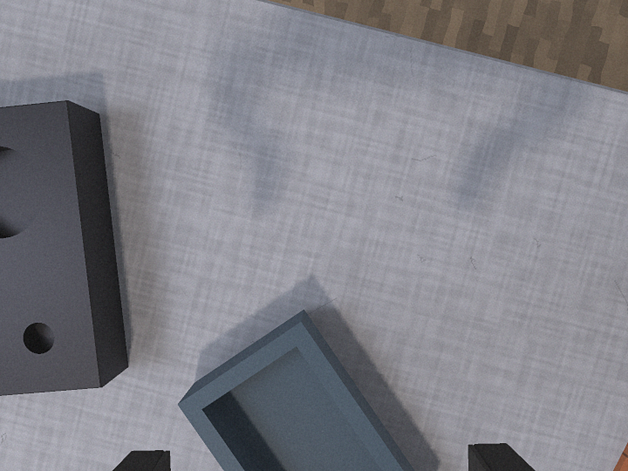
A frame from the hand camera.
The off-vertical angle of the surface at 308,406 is 90°.
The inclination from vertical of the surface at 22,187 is 90°.
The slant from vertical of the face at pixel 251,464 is 0°.
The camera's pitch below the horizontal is 87°.
